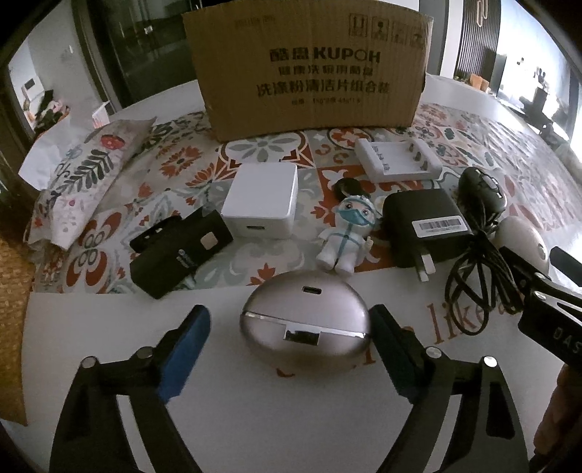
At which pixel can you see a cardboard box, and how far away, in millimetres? (309, 73), 152 mm
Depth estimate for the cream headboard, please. I don't see any cream headboard in this image.
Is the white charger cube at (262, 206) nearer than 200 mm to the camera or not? Yes
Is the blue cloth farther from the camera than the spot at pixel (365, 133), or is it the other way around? The camera can't see the blue cloth from here.
